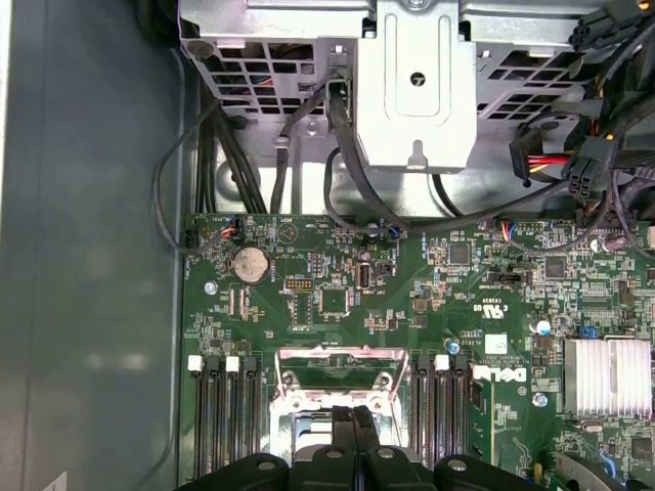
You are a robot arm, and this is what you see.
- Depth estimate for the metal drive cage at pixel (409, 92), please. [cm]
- About 16.1 cm from the camera.
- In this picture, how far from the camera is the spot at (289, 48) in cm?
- The camera is 17.5 cm from the spot at (289, 48).
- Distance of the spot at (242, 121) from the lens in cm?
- It's roughly 25.5 cm from the lens.
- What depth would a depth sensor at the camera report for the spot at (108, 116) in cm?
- 15.8 cm, roughly.
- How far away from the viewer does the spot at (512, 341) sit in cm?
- Somewhere near 23.9 cm.
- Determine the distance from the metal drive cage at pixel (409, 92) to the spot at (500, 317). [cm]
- They're about 14.7 cm apart.
